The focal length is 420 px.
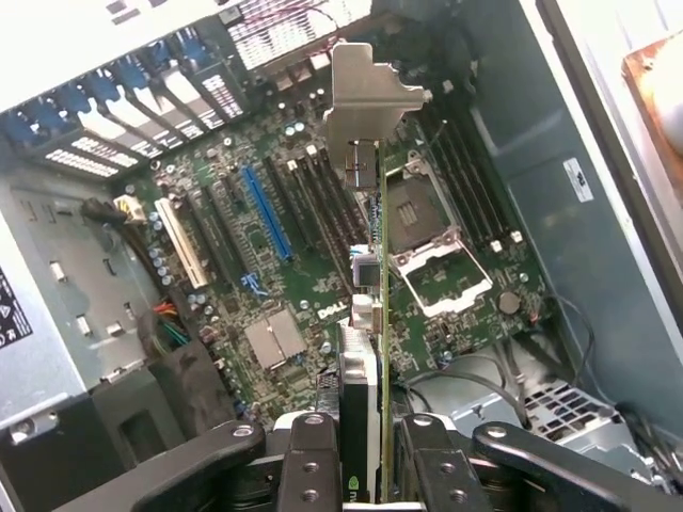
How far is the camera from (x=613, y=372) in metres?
0.346

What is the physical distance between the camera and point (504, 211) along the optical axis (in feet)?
1.261

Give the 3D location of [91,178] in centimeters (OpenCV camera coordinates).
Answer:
(-21.4, -7.0, 35.7)

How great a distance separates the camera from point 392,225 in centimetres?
38.6

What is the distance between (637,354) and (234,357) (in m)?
0.324

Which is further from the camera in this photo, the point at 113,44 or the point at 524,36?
the point at 524,36

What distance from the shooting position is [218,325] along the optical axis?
38.8 cm

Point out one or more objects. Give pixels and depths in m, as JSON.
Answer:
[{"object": "gpu", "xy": [365, 363], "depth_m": 0.133}, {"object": "square metal-framed processor socket", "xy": [433, 244], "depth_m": 0.382}, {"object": "green motherboard", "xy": [319, 267], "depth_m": 0.387}]

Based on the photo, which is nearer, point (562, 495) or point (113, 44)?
point (562, 495)

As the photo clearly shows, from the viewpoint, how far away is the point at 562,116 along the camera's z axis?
0.863 ft

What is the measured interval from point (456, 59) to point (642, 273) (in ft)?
0.752

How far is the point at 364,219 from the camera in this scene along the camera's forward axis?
38.5 centimetres

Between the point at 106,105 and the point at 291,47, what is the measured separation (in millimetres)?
153

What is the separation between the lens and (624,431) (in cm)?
31.3

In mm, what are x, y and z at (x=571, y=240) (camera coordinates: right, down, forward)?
(176, -16, 317)

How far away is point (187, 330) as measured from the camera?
36.5 centimetres

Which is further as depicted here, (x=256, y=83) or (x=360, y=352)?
(x=256, y=83)

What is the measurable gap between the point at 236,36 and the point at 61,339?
0.227 meters
